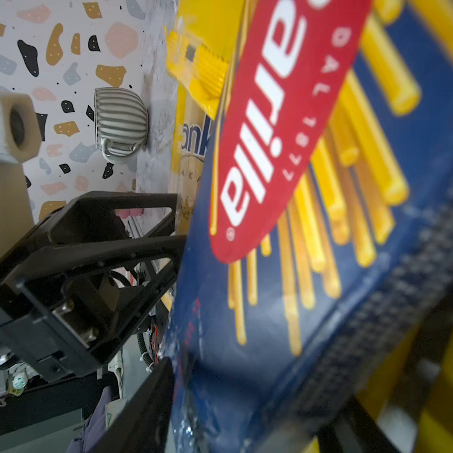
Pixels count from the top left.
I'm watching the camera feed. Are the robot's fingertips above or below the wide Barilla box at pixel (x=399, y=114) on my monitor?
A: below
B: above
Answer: A
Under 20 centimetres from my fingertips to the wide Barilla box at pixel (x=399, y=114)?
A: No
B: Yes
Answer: B
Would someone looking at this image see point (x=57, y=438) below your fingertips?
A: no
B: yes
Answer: B
